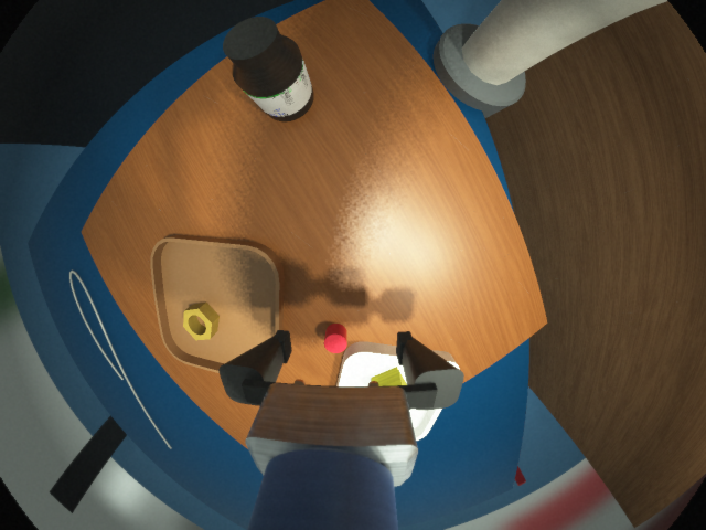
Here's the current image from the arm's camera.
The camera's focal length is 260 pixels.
Query: Depth of the nut seen at <195, 325> from the viewer?
Result: Somewhere near 21.7 centimetres.
Query: Farther one, the bottle seen at <269, 69> or the tray seen at <223, 289>?
Result: The tray.
Query: How much distance separates the camera from the cylinder seen at <335, 338>?
Result: Roughly 20.9 centimetres from the viewpoint.
